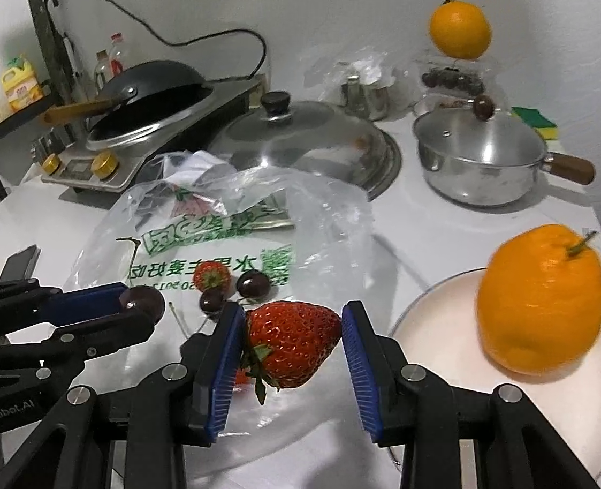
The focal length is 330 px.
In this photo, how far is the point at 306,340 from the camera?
110mm

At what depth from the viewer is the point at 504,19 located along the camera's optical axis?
396 millimetres

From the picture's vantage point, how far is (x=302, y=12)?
55.0 centimetres

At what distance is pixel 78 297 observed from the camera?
0.519 feet

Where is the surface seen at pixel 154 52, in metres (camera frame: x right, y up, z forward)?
(-0.411, 0.534, 0.747)

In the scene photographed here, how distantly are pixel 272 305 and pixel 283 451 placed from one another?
0.433 ft

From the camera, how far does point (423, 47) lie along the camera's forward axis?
0.51 meters

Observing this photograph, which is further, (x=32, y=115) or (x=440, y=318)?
(x=32, y=115)

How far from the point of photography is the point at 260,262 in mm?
325

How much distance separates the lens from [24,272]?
36.1 centimetres

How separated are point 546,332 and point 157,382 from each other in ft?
0.59

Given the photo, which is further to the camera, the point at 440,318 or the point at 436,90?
the point at 436,90

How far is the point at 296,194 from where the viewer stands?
257mm

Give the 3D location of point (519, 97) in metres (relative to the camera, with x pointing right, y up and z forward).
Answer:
(0.417, 0.268, 0.476)

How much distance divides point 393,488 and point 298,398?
92mm

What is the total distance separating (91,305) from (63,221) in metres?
0.44

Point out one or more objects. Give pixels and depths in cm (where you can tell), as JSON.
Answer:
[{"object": "clear plastic bag", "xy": [324, 216]}, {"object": "red strawberry", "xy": [292, 343], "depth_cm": 10.9}, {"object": "small metal pot", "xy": [479, 165], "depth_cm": 28.6}, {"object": "wooden handle", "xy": [570, 168], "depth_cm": 27.1}, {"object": "big orange fruit", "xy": [541, 299], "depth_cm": 13.9}]

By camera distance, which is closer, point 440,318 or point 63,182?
point 440,318
